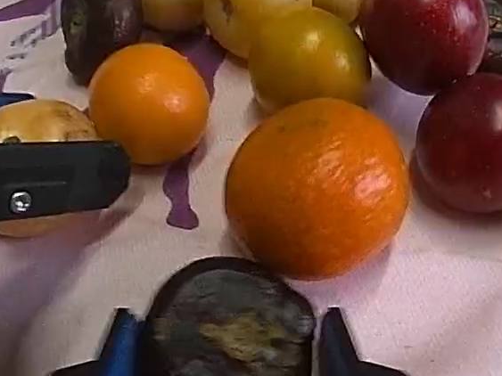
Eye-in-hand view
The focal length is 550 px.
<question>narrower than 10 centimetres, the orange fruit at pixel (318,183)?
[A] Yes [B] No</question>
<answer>A</answer>
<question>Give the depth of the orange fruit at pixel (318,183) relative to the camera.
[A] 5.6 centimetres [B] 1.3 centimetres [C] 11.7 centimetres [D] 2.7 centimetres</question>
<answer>C</answer>
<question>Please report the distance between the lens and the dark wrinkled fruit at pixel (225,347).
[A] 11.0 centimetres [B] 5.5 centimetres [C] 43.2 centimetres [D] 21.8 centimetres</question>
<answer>A</answer>
